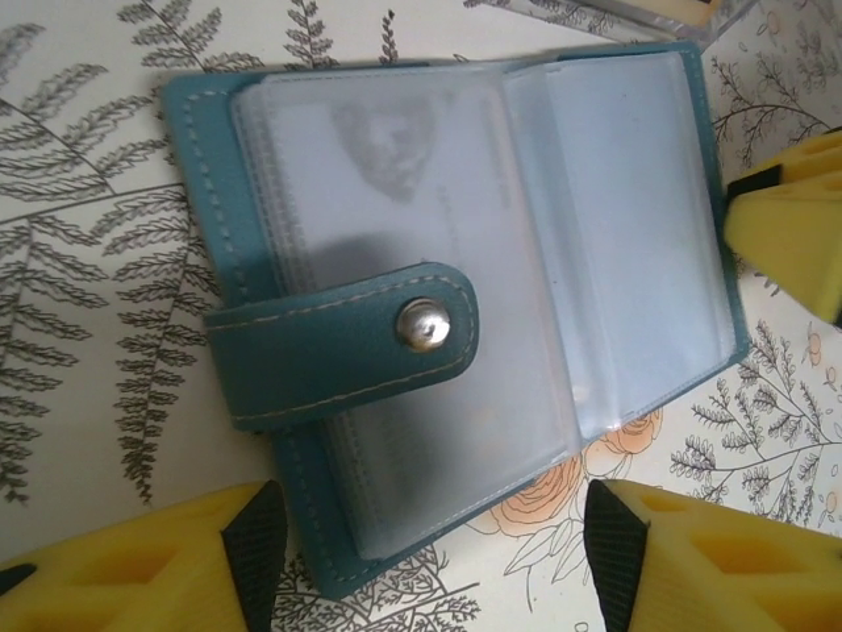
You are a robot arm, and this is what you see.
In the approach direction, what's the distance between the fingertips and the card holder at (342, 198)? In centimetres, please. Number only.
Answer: 3.0
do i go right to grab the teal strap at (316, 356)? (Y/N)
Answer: N
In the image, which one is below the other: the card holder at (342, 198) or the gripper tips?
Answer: the gripper tips
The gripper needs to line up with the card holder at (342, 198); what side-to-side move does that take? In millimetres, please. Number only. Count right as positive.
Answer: -18
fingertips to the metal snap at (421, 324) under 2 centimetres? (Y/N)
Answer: N
